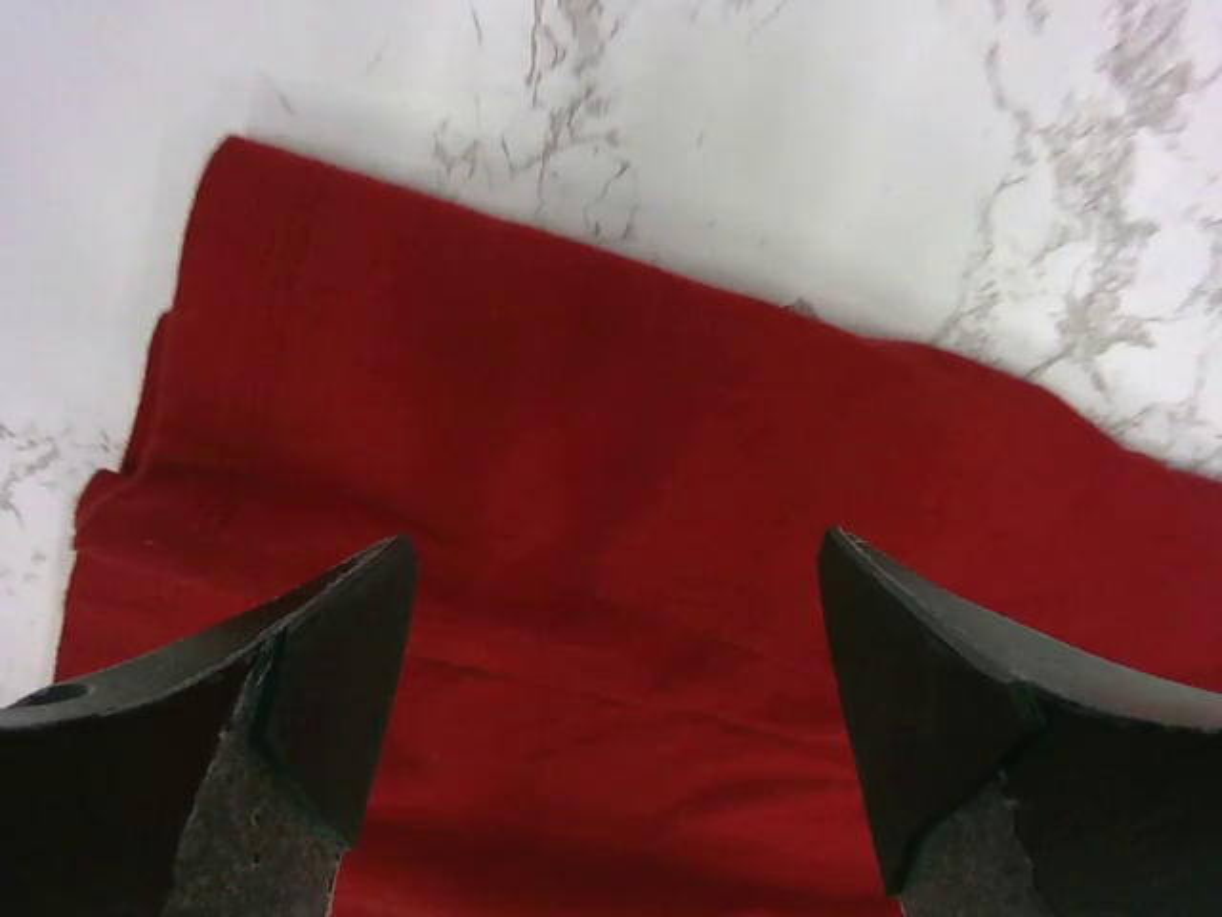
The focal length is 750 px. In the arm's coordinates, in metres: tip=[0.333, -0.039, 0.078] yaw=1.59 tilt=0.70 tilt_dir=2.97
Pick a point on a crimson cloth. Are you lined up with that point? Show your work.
Crimson cloth: at (613, 447)
Spot straight below the gripper: (582, 486)
Offset right in the picture ≈ 0.009 m
Offset up in the picture ≈ 0.011 m
Picture right, in the arm's axes = (cos(yaw), sin(yaw)) = (cos(1.59), sin(1.59)) = (-0.019, 1.000)
Picture up, in the arm's axes = (-sin(yaw), cos(yaw)) = (-1.000, -0.019)
Move = offset right * picture right + offset up * picture up = 0.009 * (-0.019, 1.000) + 0.011 * (-1.000, -0.019) = (-0.011, 0.009) m
New position = tip + move = (0.333, -0.039) + (-0.011, 0.009) = (0.322, -0.030) m
Distance to move = sqrt((-0.011)^2 + 0.009^2) = 0.014 m
Lined up (within 0.02 m)? 0.014 < 0.02, so yes
